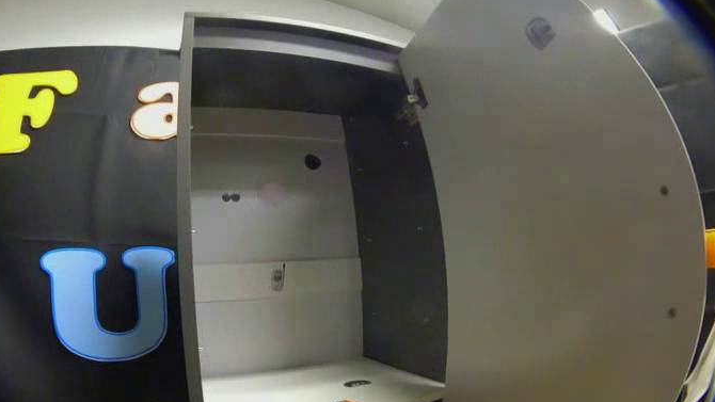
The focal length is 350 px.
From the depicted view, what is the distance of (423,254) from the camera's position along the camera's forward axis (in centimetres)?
54.4

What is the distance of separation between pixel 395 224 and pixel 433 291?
0.530ft

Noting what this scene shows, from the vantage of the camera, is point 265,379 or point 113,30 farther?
point 113,30

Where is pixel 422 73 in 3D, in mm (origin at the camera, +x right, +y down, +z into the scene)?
(119, -234, 521)

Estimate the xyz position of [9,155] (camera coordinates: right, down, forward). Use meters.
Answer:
(-0.811, -0.178, 0.502)

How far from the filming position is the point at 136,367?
1.847ft

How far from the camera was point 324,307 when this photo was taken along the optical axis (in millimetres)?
657

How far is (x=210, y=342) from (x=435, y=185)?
48.9 cm

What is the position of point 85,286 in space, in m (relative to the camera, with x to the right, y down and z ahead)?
(-0.584, 0.204, 0.549)

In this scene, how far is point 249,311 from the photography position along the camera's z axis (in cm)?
57.2

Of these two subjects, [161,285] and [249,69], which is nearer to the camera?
[249,69]

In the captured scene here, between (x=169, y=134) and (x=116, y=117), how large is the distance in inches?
6.09

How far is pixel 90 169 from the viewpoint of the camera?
2.061 ft

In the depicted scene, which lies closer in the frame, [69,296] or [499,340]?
[499,340]

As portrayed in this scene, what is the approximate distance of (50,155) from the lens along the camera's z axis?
57.2cm

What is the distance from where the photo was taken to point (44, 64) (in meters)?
0.604

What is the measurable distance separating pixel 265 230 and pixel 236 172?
0.146 meters

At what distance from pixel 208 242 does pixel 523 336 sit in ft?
1.764

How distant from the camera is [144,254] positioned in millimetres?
654

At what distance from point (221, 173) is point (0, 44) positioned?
40.64 inches

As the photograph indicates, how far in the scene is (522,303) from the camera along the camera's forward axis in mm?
356
